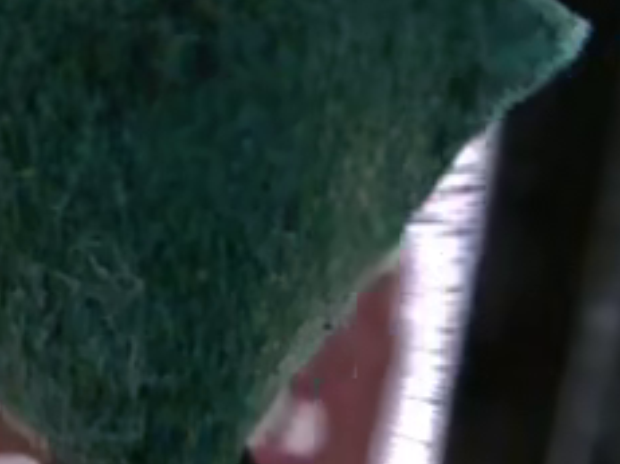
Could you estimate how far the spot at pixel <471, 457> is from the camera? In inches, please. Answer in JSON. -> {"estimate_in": 6.6}
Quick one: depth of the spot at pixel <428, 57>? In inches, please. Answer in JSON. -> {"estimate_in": 3.4}
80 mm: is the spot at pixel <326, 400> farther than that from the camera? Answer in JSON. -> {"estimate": true}
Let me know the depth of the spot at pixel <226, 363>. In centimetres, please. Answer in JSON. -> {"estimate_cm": 8.0}
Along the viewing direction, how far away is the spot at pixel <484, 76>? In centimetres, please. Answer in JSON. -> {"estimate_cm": 8.9}
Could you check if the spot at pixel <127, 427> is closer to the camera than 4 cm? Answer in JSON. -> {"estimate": false}
